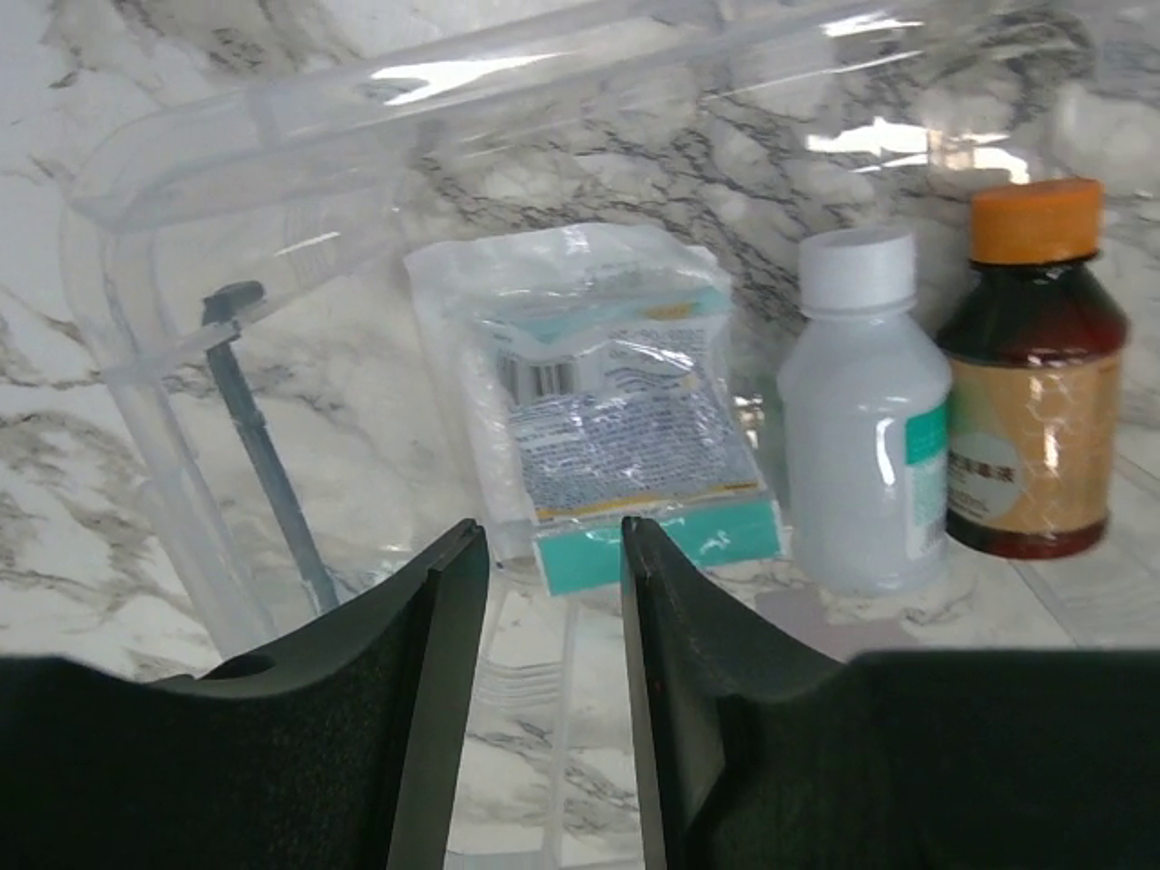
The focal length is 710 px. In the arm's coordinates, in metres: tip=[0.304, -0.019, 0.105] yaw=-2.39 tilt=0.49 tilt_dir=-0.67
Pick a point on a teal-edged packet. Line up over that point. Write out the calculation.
Teal-edged packet: at (608, 408)
Spot straight below the gripper: (577, 423)
Error right in the picture ≈ 0.009 m
Error up in the picture ≈ 0.007 m
Picture right, in the arm's axes = (cos(yaw), sin(yaw)) = (cos(-2.39), sin(-2.39)) = (-0.731, -0.683)
Picture up, in the arm's axes = (-sin(yaw), cos(yaw)) = (0.683, -0.731)
Move = error right × picture right + error up × picture up = 0.009 × (-0.731, -0.683) + 0.007 × (0.683, -0.731) = (-0.002, -0.011) m
Goal = tip + move = (0.304, -0.019) + (-0.002, -0.011) = (0.302, -0.030) m
Distance to move = √((-0.002)² + (-0.011)²) = 0.011 m
Lined up before moving (within 0.02 m)? 0.011 < 0.02, so yes
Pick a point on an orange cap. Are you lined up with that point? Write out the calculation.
Orange cap: at (1035, 222)
Spot straight below the gripper: (577, 423)
Error right in the picture ≈ 0.112 m
Error up in the picture ≈ 0.060 m
Picture right, in the arm's axes = (cos(yaw), sin(yaw)) = (cos(-2.39), sin(-2.39)) = (-0.731, -0.683)
Picture up, in the arm's axes = (-sin(yaw), cos(yaw)) = (0.683, -0.731)
Move = error right × picture right + error up × picture up = 0.112 × (-0.731, -0.683) + 0.060 × (0.683, -0.731) = (-0.041, -0.120) m
Goal = tip + move = (0.304, -0.019) + (-0.041, -0.120) = (0.263, -0.139) m
Distance to move = √((-0.041)² + (-0.120)²) = 0.127 m
Lined up (within 0.02 m)? 0.127 ≥ 0.02, so no
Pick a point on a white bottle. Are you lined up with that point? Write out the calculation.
White bottle: at (867, 426)
Spot straight below the gripper: (577, 423)
Error right in the picture ≈ 0.077 m
Error up in the picture ≈ 0.008 m
Picture right, in the arm's axes = (cos(yaw), sin(yaw)) = (cos(-2.39), sin(-2.39)) = (-0.731, -0.683)
Picture up, in the arm's axes = (-sin(yaw), cos(yaw)) = (0.683, -0.731)
Move = error right × picture right + error up × picture up = 0.077 × (-0.731, -0.683) + 0.008 × (0.683, -0.731) = (-0.051, -0.058) m
Goal = tip + move = (0.304, -0.019) + (-0.051, -0.058) = (0.253, -0.077) m
Distance to move = √((-0.051)² + (-0.058)²) = 0.077 m
Lined up (within 0.02 m)? 0.077 ≥ 0.02, so no
